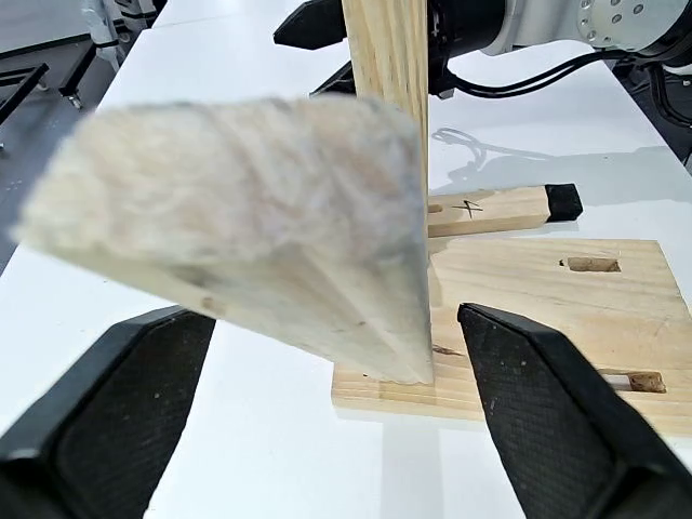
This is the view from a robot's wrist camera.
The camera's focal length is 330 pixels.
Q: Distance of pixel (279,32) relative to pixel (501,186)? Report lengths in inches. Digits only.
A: 9.2
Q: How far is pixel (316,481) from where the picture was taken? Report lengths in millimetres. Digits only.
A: 214
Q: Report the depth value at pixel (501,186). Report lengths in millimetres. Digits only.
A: 319
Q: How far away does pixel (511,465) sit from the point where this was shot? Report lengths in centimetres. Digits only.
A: 7.3
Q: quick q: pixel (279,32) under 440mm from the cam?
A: Yes
